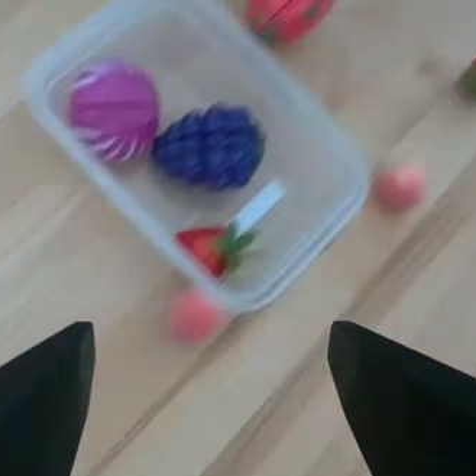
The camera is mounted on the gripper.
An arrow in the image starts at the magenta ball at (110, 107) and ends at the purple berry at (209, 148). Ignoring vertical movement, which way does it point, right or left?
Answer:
right
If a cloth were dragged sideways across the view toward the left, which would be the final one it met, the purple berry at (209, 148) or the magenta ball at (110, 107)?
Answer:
the magenta ball
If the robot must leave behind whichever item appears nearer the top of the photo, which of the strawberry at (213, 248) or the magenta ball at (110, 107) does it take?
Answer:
the strawberry
